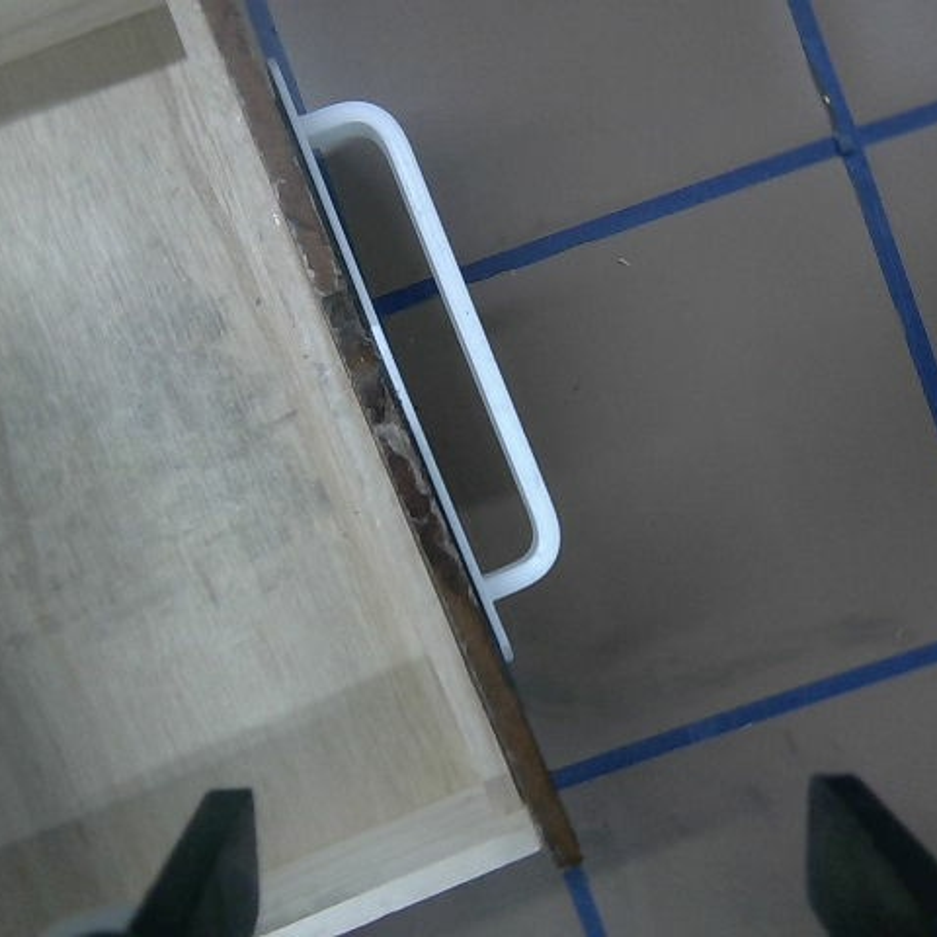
If the end effector should aim straight at the white bar handle, what in-plane move is needed? Use a full sentence.
Answer: Relative to where the gripper currently aims, the white bar handle lies 54 mm to the left and 157 mm up.
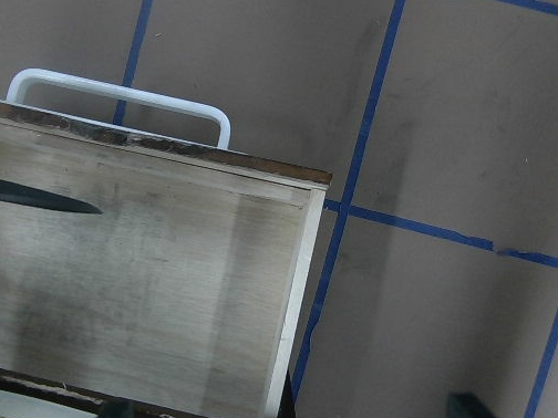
If the end effector should aim straight at the white bar handle, what in-plane move is needed? Use a full sentence.
Answer: Relative to where the gripper currently aims, the white bar handle lies 174 mm to the left and 145 mm up.
